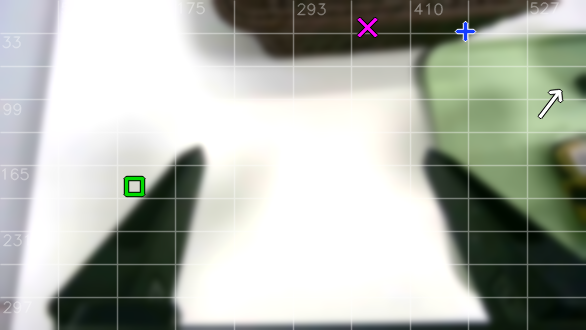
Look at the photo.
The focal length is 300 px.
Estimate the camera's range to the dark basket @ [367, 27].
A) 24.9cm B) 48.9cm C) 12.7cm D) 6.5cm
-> A)
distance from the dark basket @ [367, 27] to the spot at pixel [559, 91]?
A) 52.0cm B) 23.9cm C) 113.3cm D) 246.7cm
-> B)
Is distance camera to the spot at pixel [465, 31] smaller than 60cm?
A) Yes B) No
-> A)
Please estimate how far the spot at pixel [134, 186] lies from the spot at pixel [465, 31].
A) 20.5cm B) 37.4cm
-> B)
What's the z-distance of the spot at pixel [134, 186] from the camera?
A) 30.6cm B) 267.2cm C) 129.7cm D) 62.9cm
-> A)
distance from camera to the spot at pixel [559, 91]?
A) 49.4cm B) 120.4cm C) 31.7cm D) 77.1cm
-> C)
